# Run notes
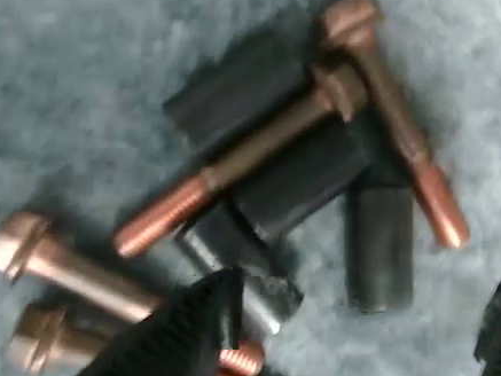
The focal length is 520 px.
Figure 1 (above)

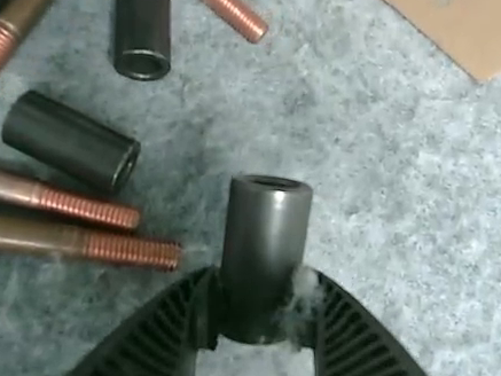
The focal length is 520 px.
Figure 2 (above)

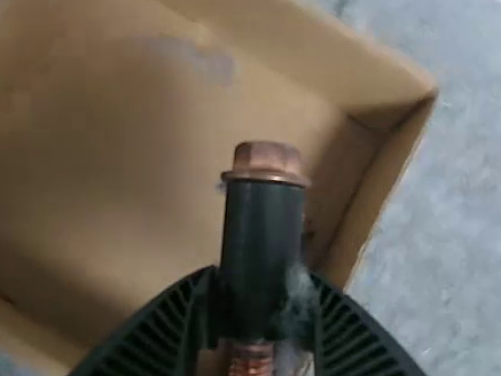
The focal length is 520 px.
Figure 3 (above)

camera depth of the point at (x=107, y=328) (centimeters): 21
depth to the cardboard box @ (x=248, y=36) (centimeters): 24
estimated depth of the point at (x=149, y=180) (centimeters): 23
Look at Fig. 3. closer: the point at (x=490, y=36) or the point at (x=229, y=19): point at (x=229, y=19)
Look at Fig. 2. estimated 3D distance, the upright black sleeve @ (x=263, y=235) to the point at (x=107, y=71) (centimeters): 9
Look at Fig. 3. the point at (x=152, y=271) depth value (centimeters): 21
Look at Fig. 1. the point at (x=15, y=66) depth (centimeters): 13
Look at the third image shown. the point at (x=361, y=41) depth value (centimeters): 20
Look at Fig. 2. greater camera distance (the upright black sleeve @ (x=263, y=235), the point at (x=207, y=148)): point at (x=207, y=148)
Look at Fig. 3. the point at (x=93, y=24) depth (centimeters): 24
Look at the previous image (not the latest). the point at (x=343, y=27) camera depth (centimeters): 19
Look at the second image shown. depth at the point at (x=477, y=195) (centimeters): 18
